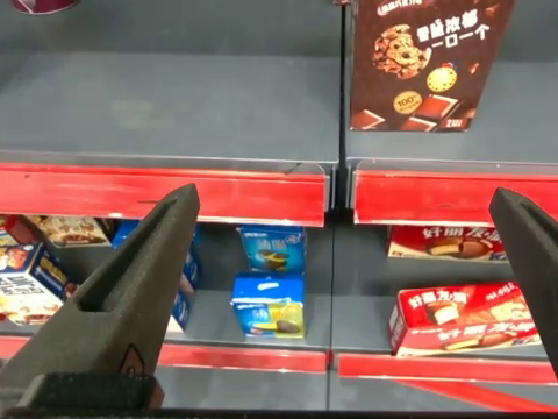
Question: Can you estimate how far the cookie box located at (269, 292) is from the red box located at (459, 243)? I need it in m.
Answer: 0.361 m

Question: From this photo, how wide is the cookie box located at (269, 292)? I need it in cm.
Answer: 10.0 cm

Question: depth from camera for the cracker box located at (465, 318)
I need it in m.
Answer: 0.538 m

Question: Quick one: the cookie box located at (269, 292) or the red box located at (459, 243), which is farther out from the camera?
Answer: the red box

